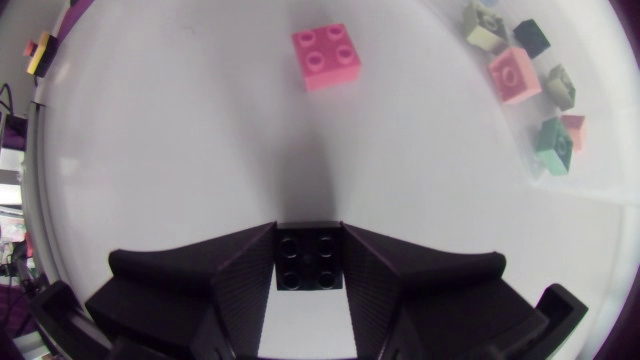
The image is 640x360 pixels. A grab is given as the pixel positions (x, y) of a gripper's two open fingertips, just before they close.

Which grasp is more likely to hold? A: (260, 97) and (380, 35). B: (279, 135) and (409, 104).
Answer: A

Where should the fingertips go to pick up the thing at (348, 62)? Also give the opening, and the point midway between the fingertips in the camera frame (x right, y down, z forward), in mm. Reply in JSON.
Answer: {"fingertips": [[280, 74], [367, 52]], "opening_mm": 54, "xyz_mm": [8, -62, 121]}

